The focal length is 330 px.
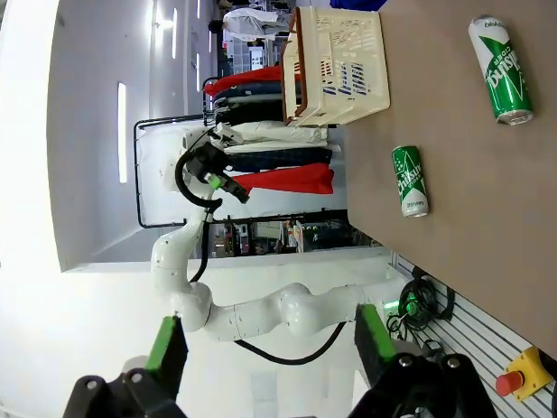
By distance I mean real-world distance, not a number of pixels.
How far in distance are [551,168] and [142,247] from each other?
3.91 meters

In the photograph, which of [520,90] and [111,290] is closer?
[520,90]

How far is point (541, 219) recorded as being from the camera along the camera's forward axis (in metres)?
0.29

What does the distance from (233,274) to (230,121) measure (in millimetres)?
966

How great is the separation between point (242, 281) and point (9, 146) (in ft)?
6.43

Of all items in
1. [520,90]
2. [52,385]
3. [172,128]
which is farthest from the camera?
[172,128]

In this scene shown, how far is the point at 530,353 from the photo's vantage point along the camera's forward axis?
37.3 cm

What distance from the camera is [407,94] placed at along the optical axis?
607 millimetres

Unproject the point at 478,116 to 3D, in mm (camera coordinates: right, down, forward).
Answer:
(291, -137, 397)

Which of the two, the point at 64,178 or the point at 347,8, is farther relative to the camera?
the point at 64,178

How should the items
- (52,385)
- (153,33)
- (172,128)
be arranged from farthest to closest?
(153,33)
(172,128)
(52,385)

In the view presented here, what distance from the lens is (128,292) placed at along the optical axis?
190.5cm

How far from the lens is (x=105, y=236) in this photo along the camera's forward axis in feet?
8.98

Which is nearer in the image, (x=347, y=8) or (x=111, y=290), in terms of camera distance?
(x=347, y=8)

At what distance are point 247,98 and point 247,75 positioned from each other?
17.5 cm

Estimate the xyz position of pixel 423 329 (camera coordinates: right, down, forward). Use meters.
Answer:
(0.418, 0.342, 0.826)

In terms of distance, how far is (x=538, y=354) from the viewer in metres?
0.36

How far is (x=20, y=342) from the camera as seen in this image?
1879 mm

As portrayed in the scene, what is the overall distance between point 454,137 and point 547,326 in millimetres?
324

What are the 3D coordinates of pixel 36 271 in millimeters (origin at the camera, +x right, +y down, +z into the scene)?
(-1749, 438, 1856)

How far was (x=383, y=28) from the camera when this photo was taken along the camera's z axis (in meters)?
0.66

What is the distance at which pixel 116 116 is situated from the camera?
3151mm

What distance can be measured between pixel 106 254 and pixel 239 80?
76.78 inches
